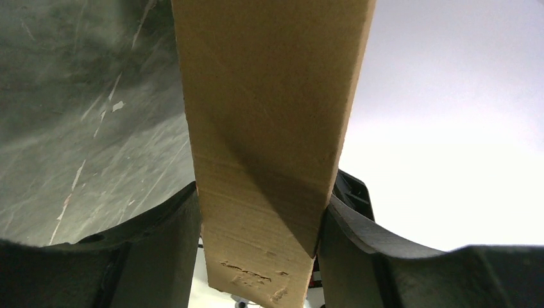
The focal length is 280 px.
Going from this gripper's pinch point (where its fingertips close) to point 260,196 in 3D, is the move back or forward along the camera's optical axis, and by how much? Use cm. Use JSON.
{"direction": "back", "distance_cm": 3.2}

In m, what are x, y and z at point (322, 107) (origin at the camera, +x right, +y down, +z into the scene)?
(0.016, -0.015, 0.087)

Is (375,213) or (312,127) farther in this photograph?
(375,213)

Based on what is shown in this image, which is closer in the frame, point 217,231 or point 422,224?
point 217,231

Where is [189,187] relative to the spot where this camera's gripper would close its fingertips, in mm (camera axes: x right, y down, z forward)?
(-32, -3, -19)

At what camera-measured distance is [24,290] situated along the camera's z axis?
0.041 meters

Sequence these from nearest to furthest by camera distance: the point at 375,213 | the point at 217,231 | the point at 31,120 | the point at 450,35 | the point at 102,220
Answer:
the point at 31,120 < the point at 217,231 < the point at 102,220 < the point at 450,35 < the point at 375,213

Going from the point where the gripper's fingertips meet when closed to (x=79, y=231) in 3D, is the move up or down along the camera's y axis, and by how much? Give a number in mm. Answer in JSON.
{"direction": "down", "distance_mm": 41}

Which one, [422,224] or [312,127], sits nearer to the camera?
[312,127]

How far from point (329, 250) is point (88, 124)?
134 mm

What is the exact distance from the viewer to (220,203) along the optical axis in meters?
0.128

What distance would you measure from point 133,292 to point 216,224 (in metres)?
0.072

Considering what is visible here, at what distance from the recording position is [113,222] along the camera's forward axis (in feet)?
0.850

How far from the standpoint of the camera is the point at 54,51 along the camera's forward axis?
10.2cm

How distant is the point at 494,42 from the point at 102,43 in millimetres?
808

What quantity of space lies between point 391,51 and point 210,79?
2.348ft

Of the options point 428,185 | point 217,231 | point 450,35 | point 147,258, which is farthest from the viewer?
point 428,185

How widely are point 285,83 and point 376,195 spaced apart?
0.776 metres

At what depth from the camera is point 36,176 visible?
0.134 m

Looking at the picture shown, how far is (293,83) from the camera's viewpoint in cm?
8.5

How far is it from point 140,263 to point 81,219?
0.169 m

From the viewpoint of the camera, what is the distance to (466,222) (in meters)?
0.751

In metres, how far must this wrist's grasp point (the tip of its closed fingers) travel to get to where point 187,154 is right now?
0.202

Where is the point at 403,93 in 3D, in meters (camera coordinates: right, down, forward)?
(0.338, -0.160, 0.706)

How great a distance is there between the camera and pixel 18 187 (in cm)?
12.8

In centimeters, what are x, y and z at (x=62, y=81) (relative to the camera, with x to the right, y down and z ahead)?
(-8.6, -3.0, 11.3)

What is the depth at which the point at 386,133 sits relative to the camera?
0.740 m
